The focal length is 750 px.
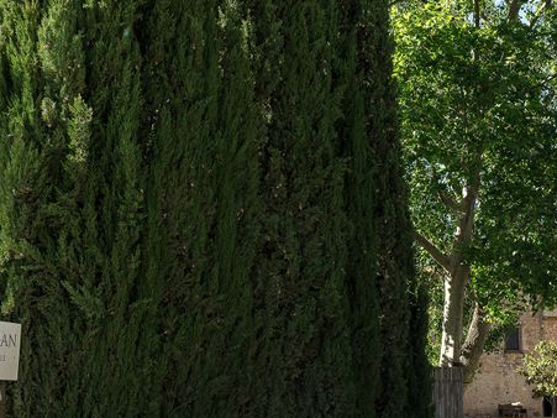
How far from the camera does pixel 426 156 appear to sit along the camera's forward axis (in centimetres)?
1490

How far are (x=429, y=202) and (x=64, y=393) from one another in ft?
45.7

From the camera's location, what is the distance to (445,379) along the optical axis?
12669 mm

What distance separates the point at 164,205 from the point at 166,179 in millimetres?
193

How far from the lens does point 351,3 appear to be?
9.60 m

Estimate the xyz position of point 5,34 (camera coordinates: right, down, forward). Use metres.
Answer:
(-2.03, -1.30, 5.75)

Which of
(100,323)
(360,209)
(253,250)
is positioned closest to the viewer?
(100,323)

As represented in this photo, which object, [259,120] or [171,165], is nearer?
[171,165]

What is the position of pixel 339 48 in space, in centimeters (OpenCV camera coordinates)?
(72, -188, 884)

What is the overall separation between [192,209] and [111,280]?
821mm

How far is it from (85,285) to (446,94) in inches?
427

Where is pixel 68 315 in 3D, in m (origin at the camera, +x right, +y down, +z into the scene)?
(-1.43, 0.73, 5.20)

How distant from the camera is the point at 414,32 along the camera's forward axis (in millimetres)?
14991

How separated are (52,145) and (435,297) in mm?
21480

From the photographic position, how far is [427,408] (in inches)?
386

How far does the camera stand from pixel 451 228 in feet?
64.4

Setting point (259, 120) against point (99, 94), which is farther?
point (259, 120)

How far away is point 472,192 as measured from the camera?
52.7 feet

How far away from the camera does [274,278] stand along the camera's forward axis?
22.0ft

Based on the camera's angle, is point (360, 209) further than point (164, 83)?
Yes

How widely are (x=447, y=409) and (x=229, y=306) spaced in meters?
8.05

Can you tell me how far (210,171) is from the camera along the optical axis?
5.99m

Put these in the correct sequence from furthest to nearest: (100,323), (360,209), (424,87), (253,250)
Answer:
(424,87) → (360,209) → (253,250) → (100,323)
